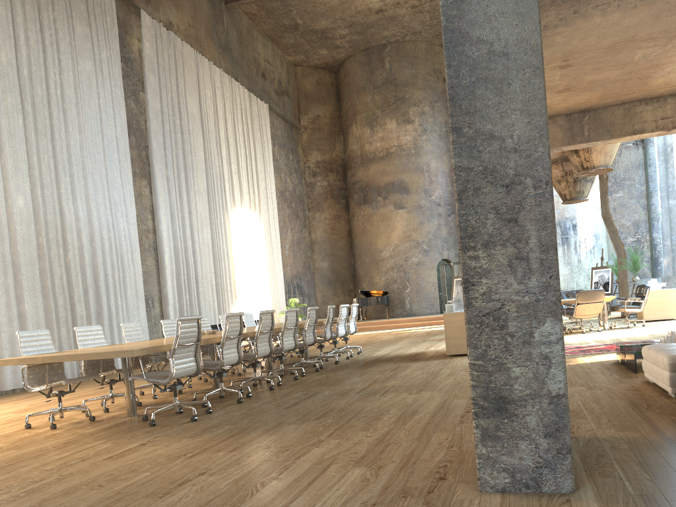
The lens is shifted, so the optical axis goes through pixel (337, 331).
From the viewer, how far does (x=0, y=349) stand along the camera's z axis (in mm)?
9623

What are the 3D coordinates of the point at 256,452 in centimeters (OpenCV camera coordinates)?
(-58, 86, 411)

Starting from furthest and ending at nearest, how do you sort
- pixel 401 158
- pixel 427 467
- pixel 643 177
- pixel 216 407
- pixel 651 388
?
pixel 401 158 > pixel 643 177 > pixel 216 407 > pixel 651 388 > pixel 427 467

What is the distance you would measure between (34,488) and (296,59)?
24.2 metres

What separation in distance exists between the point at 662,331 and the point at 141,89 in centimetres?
1287

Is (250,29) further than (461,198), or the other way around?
(250,29)

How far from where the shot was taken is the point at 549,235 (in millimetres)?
2697

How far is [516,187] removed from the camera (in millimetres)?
2728

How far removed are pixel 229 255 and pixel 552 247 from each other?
15605 millimetres

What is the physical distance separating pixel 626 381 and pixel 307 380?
13.3ft

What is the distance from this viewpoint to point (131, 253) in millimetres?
13151

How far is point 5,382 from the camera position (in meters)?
9.65

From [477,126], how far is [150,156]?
13.1 meters

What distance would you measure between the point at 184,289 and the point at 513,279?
13.3 metres

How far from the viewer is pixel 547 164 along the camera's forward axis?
2.68 m

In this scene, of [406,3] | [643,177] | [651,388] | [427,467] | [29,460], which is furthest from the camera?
[406,3]

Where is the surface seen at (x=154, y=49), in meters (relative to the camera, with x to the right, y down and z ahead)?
(-4.64, -7.14, 14.68)

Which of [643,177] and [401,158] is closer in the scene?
[643,177]

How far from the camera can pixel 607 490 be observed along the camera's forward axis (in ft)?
8.96

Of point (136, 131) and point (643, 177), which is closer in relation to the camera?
point (136, 131)

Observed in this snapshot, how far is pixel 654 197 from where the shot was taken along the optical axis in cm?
2398

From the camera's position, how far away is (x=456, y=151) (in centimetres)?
279

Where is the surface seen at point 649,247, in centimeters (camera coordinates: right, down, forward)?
(816, -220, 1520)
